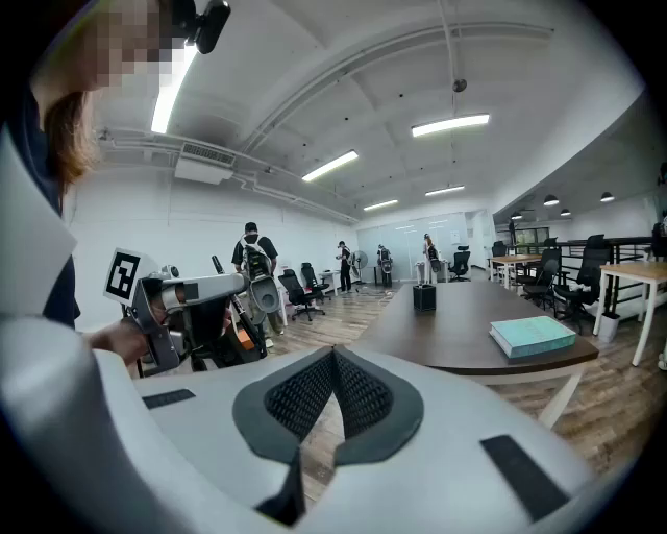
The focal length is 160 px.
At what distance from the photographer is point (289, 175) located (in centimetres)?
374.5

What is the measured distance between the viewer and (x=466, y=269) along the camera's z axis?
150.02 inches

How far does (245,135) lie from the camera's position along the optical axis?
197.9 cm

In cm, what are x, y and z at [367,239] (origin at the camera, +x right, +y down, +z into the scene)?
(130.2, -113.8, 635.9)

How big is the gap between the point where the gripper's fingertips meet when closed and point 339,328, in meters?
2.469

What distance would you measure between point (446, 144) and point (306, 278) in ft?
16.786

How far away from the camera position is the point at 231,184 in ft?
9.550

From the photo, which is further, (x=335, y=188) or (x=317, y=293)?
(x=335, y=188)

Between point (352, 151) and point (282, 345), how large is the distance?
309.4cm

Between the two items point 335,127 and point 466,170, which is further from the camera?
point 466,170

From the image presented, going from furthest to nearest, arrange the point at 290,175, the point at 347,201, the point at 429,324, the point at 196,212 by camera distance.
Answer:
the point at 347,201, the point at 290,175, the point at 196,212, the point at 429,324

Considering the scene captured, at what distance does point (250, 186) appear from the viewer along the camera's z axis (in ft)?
9.398

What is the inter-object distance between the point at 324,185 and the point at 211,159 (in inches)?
144.24

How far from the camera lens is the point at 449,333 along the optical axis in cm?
46.2

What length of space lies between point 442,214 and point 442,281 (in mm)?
2345

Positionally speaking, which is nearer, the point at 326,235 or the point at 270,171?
the point at 270,171

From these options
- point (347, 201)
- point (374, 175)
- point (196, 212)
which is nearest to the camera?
point (196, 212)

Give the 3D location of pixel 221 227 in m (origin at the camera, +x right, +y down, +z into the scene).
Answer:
(-2.356, -0.806, 2.788)

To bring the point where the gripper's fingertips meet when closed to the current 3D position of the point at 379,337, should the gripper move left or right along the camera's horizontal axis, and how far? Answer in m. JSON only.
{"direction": "right", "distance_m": 0.171}

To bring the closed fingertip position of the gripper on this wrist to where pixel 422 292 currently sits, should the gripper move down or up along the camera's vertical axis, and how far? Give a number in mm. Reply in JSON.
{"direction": "down", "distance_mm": 71}

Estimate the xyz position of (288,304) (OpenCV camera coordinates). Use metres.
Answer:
(-1.084, 0.845, 3.458)

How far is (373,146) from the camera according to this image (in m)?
3.116

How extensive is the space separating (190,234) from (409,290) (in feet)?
11.805

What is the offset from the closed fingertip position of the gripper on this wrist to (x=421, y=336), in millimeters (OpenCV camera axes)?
(311, 193, 386)

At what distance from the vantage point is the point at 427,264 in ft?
14.204

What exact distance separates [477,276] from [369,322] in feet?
14.335

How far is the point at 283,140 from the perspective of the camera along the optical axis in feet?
8.425
